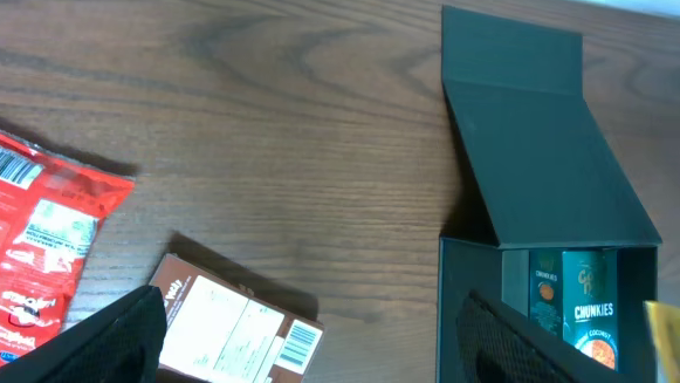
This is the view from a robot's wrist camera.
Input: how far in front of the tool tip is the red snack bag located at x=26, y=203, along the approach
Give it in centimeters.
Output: 14.8
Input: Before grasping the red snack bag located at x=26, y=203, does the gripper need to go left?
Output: Yes
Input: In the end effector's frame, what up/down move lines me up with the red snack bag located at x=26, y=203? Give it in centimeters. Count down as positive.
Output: 5.8
